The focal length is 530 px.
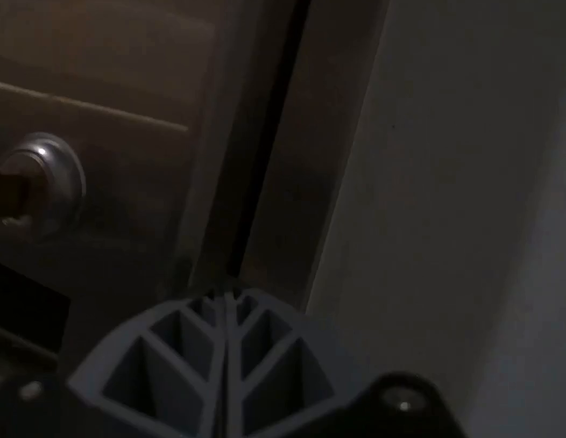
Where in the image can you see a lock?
(50,182)

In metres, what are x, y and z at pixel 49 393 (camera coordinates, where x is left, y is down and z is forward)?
(0.034, 0.027, 0.077)

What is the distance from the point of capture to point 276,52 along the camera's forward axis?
0.525 ft

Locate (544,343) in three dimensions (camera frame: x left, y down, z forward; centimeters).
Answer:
(-8.5, 4.1, 17.5)

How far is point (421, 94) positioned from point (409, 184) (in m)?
0.03

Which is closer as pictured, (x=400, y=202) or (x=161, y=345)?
(x=161, y=345)

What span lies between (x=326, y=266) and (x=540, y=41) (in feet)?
0.33

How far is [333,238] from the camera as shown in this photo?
17.7 cm

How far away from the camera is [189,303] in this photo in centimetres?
11.1

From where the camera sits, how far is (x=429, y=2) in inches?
6.47

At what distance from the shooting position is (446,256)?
17.5cm

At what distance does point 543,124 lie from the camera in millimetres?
166

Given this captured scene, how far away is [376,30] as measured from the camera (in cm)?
16.5

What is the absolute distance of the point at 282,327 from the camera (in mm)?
106

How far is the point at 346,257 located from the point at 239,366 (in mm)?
89

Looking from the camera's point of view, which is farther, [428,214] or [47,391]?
[428,214]

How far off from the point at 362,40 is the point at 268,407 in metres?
0.12

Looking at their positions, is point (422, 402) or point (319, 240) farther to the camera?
point (319, 240)
